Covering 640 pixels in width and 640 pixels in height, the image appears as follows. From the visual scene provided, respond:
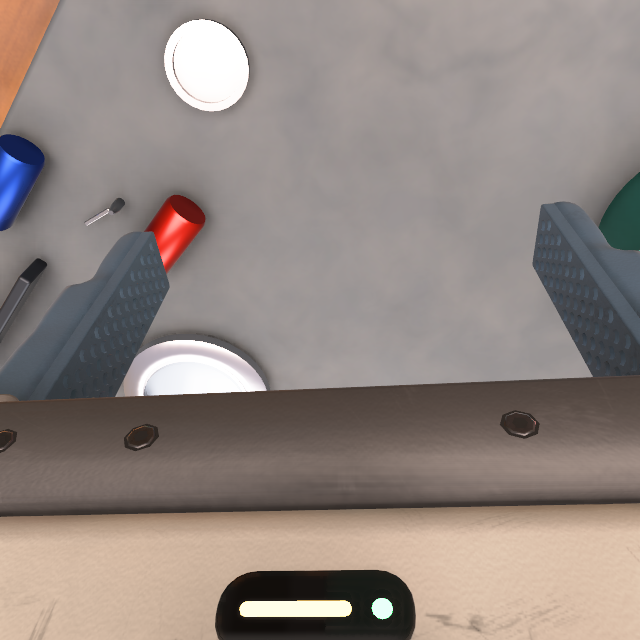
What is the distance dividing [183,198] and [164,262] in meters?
0.040

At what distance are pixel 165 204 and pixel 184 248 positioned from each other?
29 mm

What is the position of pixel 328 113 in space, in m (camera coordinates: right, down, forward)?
(0.005, -0.113, 0.298)

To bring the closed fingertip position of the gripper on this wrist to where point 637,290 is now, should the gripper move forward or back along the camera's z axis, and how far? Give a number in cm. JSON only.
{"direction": "back", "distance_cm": 5.0}

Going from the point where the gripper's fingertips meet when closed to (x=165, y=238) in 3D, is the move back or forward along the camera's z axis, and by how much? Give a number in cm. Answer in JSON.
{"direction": "forward", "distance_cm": 15.5}

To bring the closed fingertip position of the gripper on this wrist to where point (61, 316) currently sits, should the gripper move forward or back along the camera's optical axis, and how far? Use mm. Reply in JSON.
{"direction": "back", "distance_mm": 36}

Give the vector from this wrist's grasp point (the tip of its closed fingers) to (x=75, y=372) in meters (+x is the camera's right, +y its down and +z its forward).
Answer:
(-0.059, 0.033, -0.047)

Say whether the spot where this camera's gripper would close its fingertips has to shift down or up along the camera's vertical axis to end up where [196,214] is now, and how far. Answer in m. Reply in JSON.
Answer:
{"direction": "up", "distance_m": 0.041}

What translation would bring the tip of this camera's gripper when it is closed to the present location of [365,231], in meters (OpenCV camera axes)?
(0.021, -0.033, 0.176)

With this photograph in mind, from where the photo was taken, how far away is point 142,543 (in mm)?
60

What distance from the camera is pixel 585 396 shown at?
0.073m

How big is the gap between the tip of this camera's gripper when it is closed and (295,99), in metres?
0.166

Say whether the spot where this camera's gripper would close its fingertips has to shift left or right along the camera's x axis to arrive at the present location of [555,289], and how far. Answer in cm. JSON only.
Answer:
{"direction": "right", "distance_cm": 5.5}

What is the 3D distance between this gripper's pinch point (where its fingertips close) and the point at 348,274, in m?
0.194

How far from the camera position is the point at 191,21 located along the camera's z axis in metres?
0.272

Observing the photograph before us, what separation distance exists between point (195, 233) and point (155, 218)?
0.080ft

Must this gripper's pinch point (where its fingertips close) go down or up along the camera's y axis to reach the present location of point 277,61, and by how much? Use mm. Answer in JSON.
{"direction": "up", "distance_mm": 113}

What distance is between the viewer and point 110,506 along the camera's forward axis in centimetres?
6.7

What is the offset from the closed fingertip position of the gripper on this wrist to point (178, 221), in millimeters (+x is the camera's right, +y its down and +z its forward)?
(-88, -35, 149)

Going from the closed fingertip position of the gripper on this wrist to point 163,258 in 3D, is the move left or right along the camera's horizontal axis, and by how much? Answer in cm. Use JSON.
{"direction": "left", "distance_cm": 10.1}
